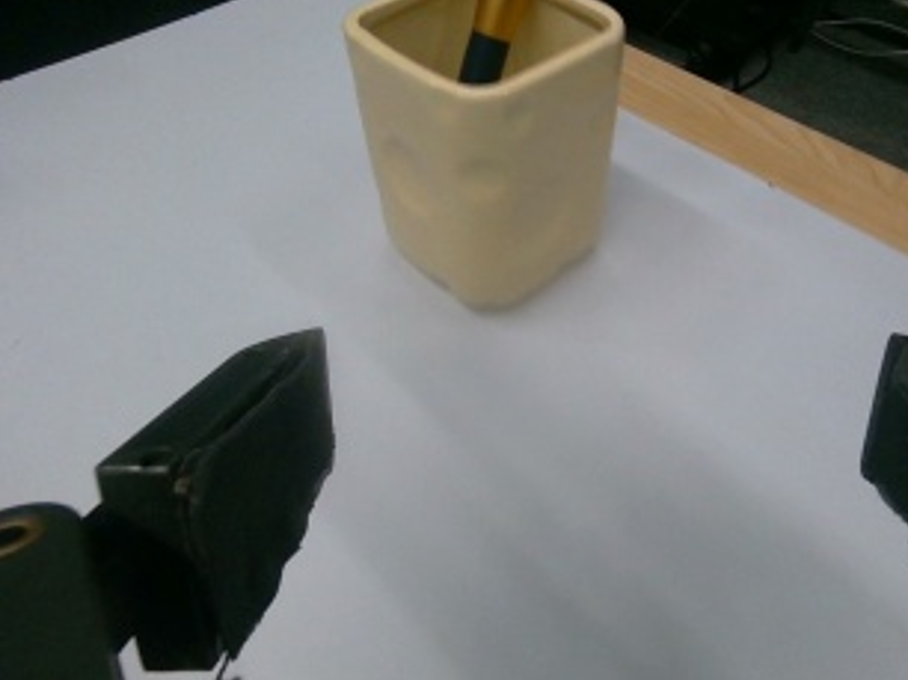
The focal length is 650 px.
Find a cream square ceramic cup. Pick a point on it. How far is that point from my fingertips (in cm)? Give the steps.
Where the fingertips would meet: at (584, 372), depth ≈ 11.2 cm
Cream square ceramic cup: at (488, 152), depth ≈ 21.9 cm
Forward = object depth - fingertip depth = 21.9 - 11.2 = 10.7 cm
Right of the fingertips ≈ -2.4 cm
Down from the fingertips ≈ -6.8 cm
Total distance = √(forward² + right² + down²) = √(10.7² + (-2.4)² + (-6.8)²) = 12.9 cm
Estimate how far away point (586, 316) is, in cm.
29.0
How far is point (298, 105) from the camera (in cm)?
39.2
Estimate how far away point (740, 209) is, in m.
0.34
